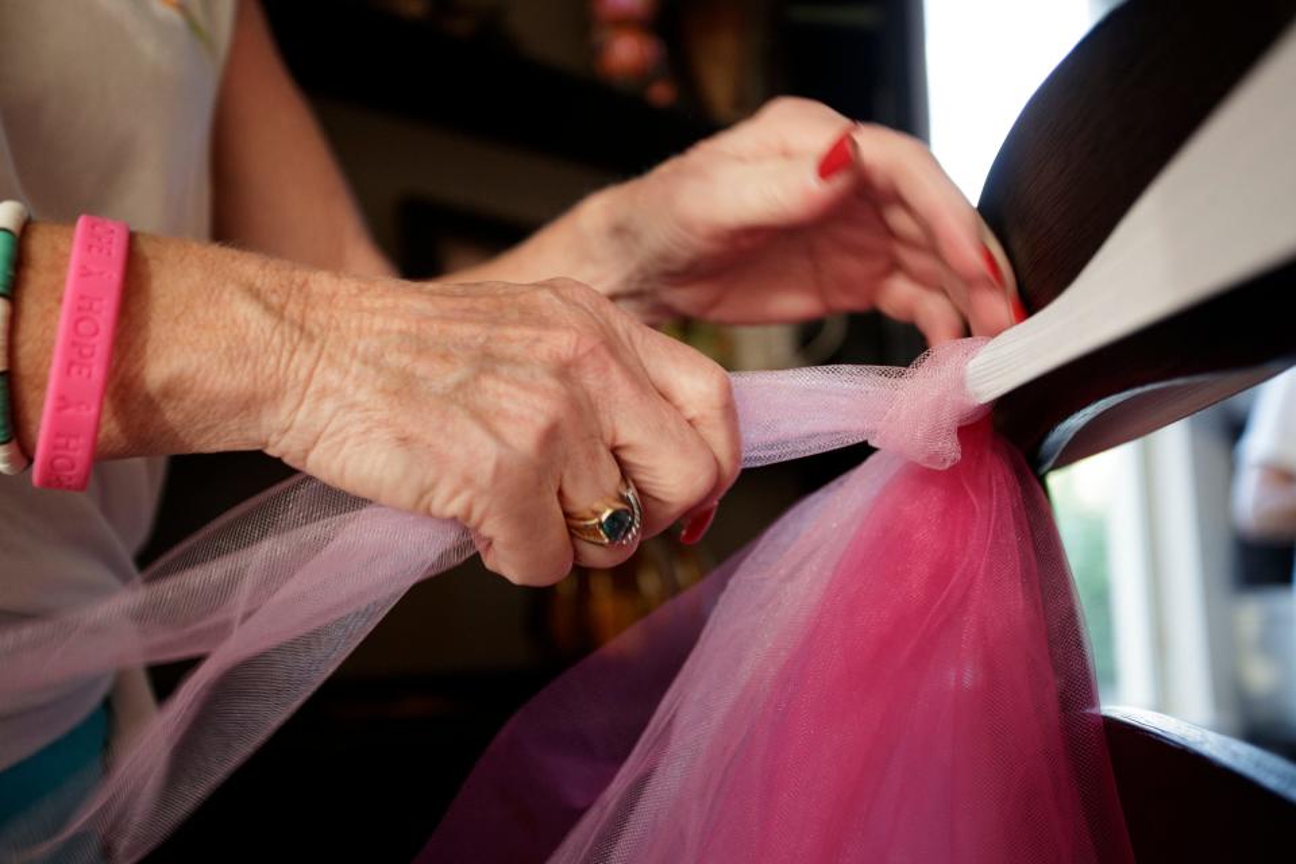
How long is the pink silicone bracelet at (83, 354)?
1) 64 millimeters 2) 38 millimeters 3) 23 millimeters
1
What does the pink silicone bracelet at (83, 354) measure across?
1) 24 millimeters 2) 86 millimeters 3) 46 millimeters 4) 13 millimeters
4
Camera-to-pink silicone bracelet at (83, 354) range?
1) 349 millimeters 2) 242 millimeters
1
